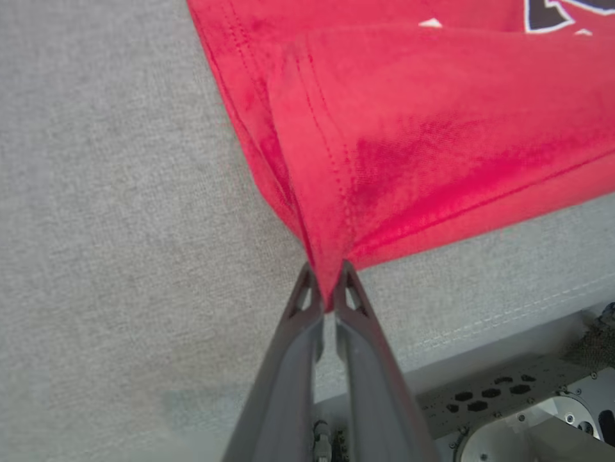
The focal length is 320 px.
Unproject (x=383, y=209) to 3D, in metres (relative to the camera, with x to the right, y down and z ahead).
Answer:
(0.034, -0.009, 0.137)

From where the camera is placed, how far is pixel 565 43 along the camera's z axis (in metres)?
0.133

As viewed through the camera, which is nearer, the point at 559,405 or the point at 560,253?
the point at 560,253

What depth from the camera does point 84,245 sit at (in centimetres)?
14.5

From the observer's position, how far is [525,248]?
153 millimetres

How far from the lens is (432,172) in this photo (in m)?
0.136

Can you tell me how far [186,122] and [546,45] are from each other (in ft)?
0.555

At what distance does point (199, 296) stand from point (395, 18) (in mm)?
160

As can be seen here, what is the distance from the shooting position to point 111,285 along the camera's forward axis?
0.146 meters

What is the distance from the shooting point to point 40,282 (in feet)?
0.476

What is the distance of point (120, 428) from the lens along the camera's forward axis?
0.497ft

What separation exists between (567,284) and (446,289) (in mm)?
74

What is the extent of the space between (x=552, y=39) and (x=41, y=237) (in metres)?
0.250

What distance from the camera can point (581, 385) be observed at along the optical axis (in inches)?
13.65

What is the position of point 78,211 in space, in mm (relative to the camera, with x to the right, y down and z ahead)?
(-100, -9, 144)

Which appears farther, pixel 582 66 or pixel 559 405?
pixel 559 405

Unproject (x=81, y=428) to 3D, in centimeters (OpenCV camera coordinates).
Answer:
(-10.3, 9.0, 15.0)

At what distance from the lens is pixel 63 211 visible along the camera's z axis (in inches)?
5.68

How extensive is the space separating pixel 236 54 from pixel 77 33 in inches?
2.99

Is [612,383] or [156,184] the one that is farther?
[612,383]

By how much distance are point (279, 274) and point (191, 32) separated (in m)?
0.119
